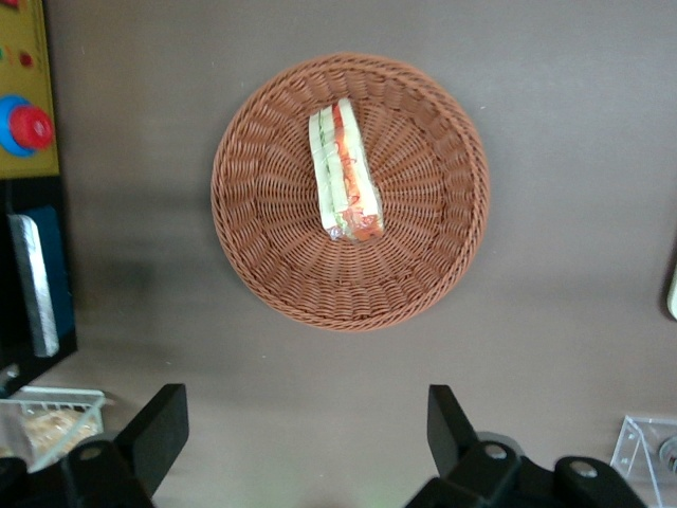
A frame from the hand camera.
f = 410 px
can see the basket	1.
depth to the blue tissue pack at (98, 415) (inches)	Not found.
